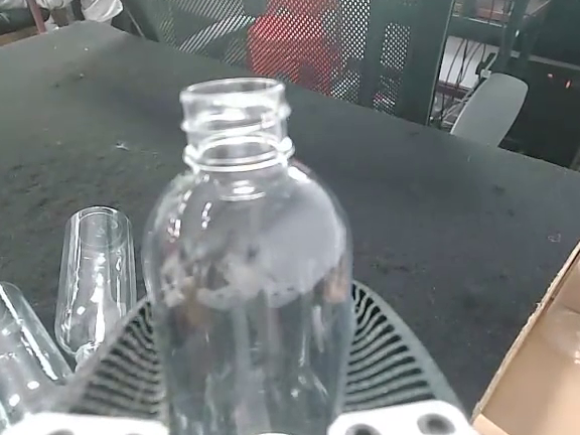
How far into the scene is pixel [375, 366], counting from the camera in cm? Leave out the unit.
11.8
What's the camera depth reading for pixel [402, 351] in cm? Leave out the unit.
11.9
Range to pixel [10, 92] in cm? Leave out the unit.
47.1
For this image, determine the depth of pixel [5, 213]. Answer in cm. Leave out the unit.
33.6
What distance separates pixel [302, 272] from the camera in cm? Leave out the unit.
12.1
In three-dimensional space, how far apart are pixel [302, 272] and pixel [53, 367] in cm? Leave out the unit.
19.1
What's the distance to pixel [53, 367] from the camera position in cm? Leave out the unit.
24.5
